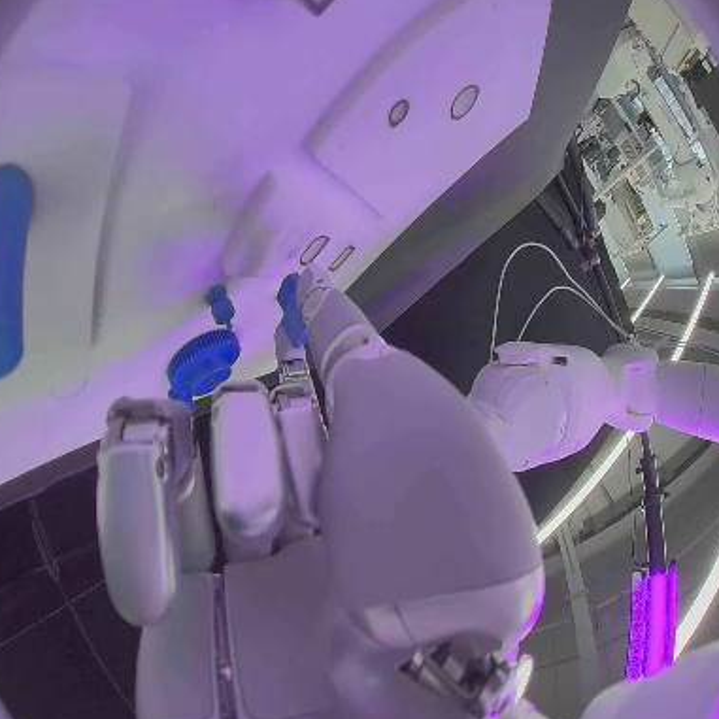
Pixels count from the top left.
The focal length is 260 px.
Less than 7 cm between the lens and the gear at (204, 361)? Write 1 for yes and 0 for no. 0
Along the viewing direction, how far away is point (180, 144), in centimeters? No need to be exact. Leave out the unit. 6
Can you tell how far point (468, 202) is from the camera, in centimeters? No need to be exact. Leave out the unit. 27
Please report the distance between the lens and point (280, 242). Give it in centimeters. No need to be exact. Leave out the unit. 13
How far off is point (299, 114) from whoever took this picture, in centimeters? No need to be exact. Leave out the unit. 8
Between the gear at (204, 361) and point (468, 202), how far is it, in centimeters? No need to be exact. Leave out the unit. 31
